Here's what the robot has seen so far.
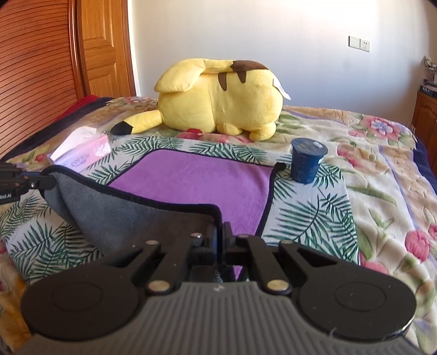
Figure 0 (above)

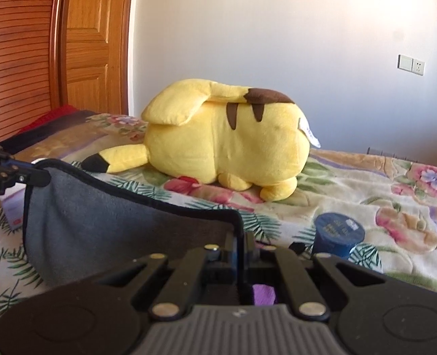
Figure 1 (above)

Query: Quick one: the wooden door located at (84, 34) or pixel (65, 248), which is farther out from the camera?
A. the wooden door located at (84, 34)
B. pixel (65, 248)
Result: A
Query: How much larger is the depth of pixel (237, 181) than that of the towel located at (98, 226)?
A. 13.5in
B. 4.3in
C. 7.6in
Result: A
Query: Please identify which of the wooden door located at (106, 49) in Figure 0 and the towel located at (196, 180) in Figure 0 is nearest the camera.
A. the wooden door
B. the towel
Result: B
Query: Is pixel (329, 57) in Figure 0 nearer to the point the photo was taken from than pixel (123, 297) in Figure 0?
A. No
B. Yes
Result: A
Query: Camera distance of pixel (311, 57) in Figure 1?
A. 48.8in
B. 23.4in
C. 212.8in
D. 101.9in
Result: A
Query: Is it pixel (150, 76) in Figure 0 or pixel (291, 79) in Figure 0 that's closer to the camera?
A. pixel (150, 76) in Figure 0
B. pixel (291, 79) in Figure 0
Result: B
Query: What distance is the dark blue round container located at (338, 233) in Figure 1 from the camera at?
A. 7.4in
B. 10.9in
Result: B
